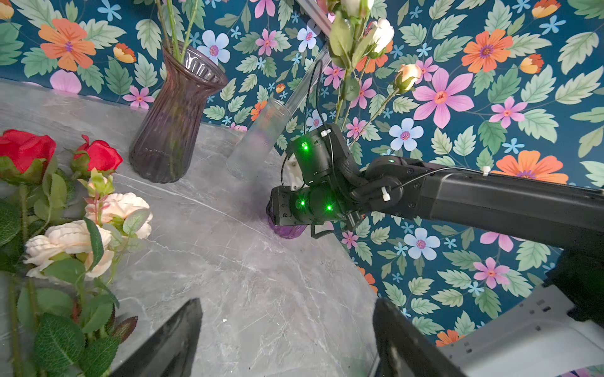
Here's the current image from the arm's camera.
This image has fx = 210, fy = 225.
Input: Does aligning the hand with the dark vase seen at <162, 145> involve moving right?
Output: nope
Input: If the end effector travels 60 cm straight along where it's pointed, does it stop short of the dark vase seen at <162, 145>?
Output: nope
